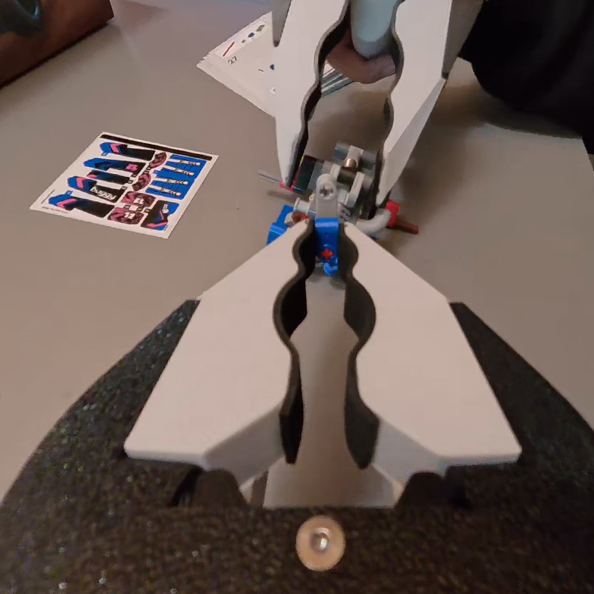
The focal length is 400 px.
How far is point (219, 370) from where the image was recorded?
8.1 cm

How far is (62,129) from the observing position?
283 mm

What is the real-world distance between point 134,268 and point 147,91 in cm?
17.8

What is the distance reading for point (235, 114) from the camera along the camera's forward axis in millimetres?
303

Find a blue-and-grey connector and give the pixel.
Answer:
(327, 230)

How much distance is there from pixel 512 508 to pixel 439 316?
4.2 cm

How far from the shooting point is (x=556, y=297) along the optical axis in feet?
0.707

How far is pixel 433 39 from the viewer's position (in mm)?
171

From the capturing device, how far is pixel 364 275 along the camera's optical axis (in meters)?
0.105

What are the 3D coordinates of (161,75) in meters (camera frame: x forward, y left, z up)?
(0.328, 0.111, 0.187)

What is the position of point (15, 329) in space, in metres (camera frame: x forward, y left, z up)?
(0.199, 0.131, -0.013)

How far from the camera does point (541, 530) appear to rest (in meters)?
0.055

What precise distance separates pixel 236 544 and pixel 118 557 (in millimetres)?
14

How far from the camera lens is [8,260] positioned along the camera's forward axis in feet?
0.723

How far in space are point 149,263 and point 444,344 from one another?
0.180 metres
